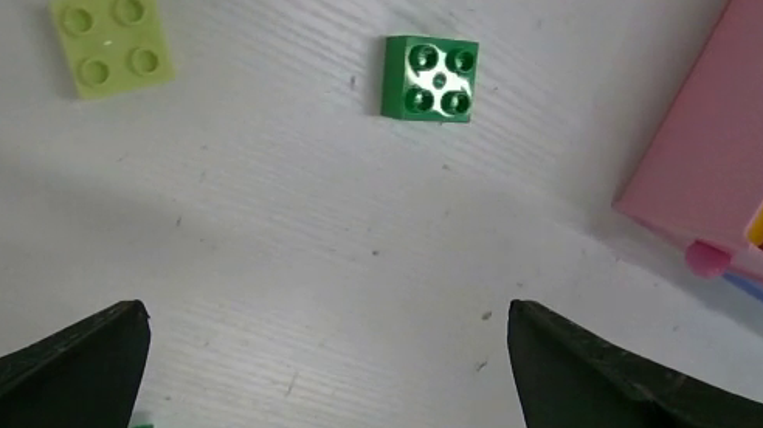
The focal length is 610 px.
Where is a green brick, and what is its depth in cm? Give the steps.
Pixel: (430, 72)
Endpoints: (383, 75), (474, 84)
Size in the image = sqrt((474 - 383)^2 + (84 - 75)^2) = 91 px
Real size: about 3.6 cm
Depth = focal length * real size / size in the image = 610 * 3.6 / 91 = 24.1 cm
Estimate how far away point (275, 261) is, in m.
0.254
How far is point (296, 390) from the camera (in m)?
0.274
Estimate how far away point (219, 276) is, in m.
0.248
